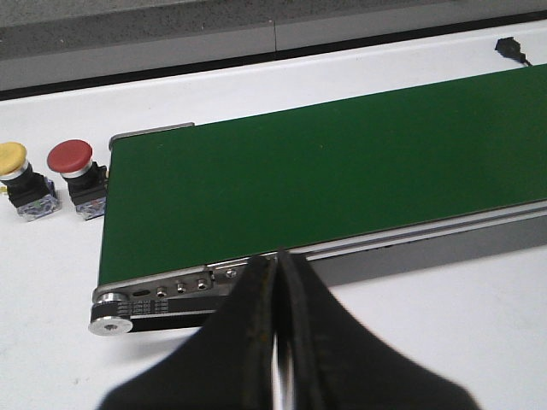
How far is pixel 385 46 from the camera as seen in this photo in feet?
1.876

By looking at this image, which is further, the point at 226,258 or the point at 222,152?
the point at 222,152

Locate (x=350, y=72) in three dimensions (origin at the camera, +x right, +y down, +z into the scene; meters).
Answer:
(0.099, -0.147, 0.542)

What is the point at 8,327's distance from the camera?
35.2 centimetres

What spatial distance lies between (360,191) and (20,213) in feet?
1.065

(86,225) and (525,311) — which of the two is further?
(86,225)

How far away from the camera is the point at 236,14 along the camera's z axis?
514 millimetres

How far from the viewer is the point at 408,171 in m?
0.340

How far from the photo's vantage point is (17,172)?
0.378 m

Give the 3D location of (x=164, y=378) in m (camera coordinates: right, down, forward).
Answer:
(-0.016, 0.028, 0.062)

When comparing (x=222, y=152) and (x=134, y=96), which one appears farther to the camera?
(x=134, y=96)

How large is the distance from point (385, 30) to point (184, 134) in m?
0.338

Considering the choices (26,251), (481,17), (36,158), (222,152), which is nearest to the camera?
(222,152)

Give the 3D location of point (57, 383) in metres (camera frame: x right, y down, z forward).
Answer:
(-0.164, 0.150, 0.321)

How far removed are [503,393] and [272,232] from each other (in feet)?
0.641

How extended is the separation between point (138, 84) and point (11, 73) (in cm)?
15.3

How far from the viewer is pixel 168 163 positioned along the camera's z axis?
0.366 metres

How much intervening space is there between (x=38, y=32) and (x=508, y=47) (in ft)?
1.870

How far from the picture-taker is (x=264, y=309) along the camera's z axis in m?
0.086

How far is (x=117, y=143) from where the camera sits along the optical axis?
38.6 centimetres

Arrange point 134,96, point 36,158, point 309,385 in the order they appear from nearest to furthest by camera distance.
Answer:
1. point 309,385
2. point 36,158
3. point 134,96

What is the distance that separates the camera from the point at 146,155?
373 mm

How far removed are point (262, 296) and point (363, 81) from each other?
1.564 feet
